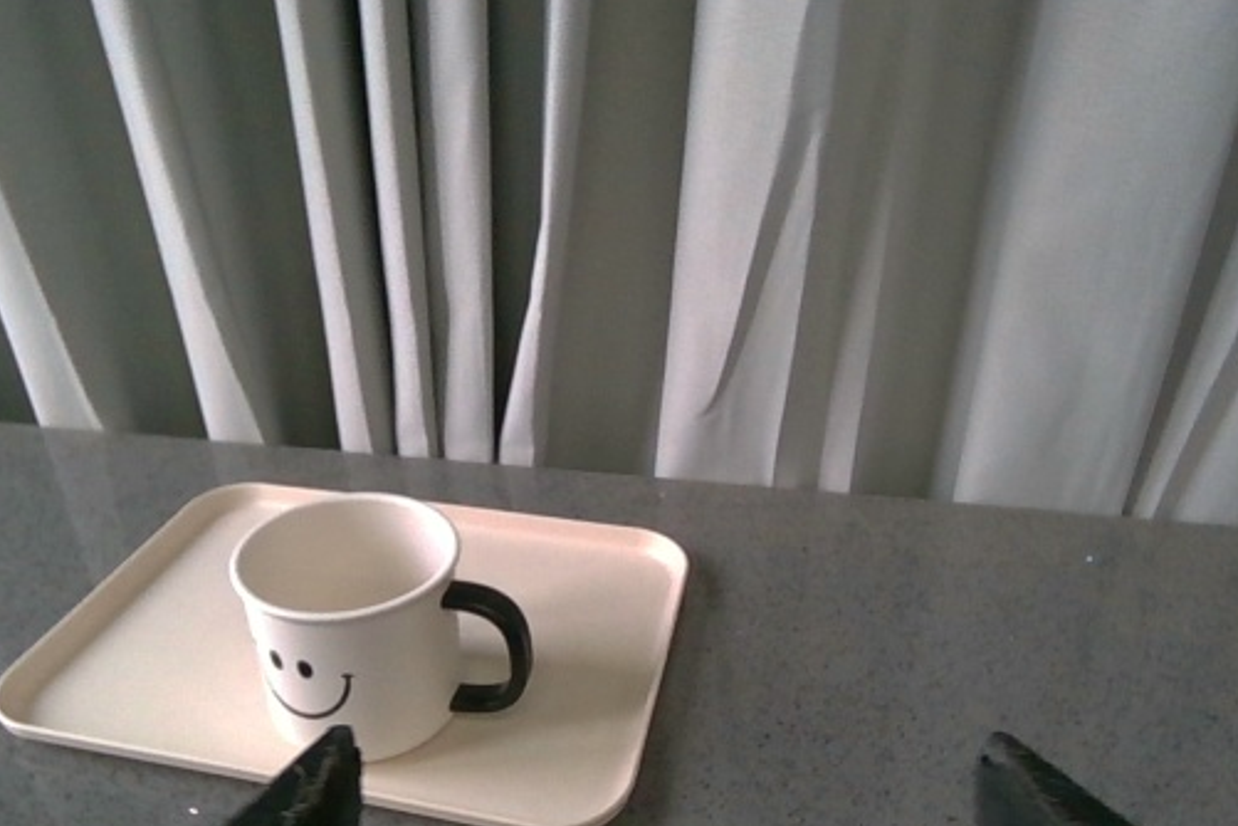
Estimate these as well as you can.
width (the mug) - 0.099 meters
